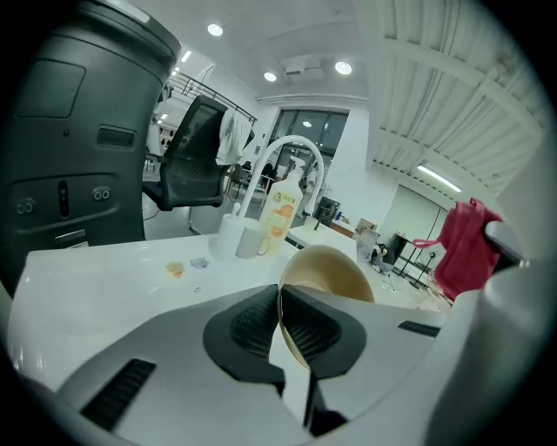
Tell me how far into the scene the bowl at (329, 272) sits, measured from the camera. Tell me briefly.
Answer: It's roughly 0.5 ft from the lens.
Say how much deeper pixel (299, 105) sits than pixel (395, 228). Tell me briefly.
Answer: Roughly 3.2 ft.
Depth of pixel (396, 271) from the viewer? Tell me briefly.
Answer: It's 10.6 ft away.
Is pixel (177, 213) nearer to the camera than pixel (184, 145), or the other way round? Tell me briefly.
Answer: Pixel (184, 145) is closest.
